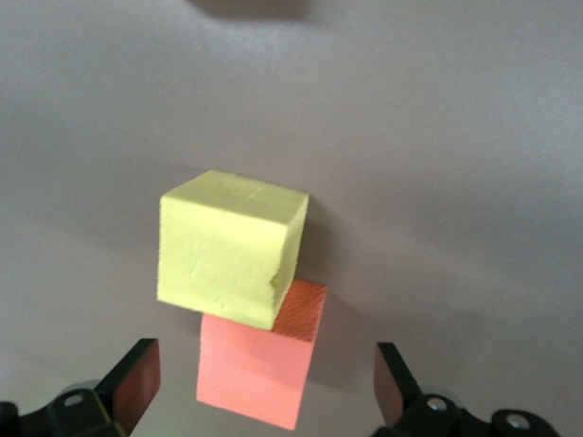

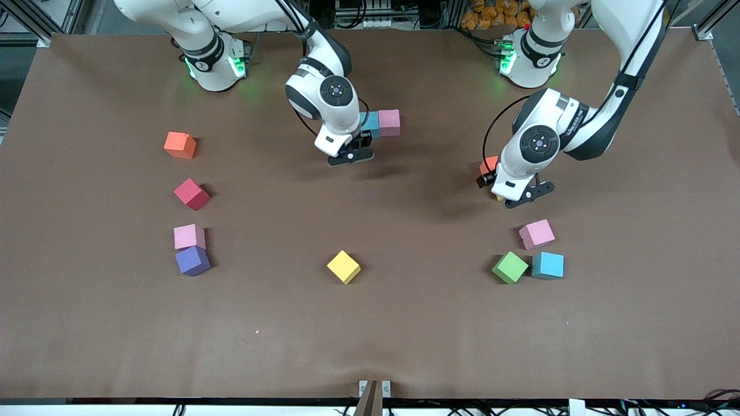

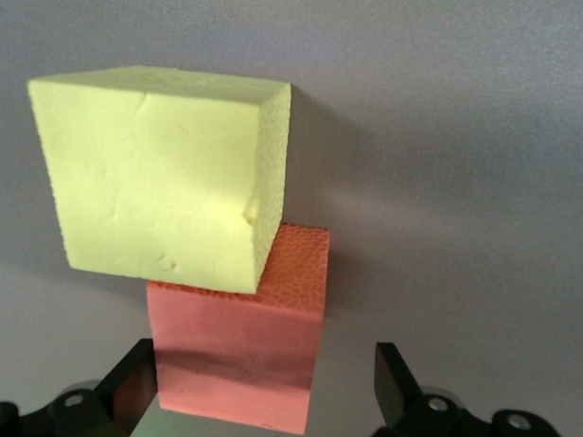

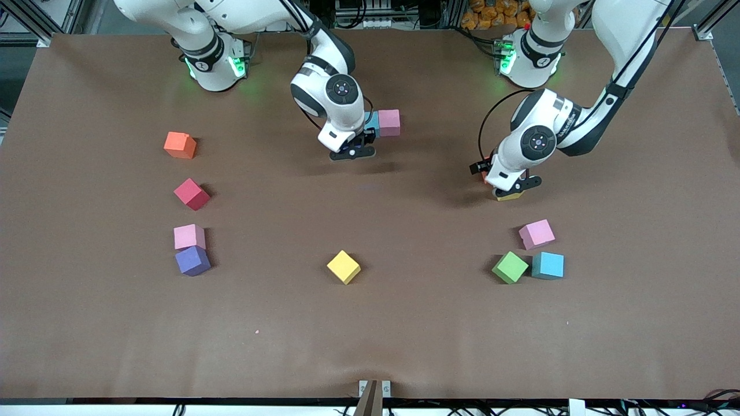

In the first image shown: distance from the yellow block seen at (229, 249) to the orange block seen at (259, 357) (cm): 6.3
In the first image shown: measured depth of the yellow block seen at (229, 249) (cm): 17.3
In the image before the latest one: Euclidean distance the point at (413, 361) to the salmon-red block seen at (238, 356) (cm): 11.0
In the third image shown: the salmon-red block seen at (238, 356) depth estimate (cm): 12.6
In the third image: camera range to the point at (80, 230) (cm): 11.1
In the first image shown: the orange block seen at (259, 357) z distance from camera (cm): 19.2
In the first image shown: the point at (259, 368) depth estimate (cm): 19.5
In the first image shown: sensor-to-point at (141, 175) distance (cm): 23.7
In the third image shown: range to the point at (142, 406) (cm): 13.3
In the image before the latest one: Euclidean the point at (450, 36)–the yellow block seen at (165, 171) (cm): 10.8
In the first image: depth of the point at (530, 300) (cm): 21.0
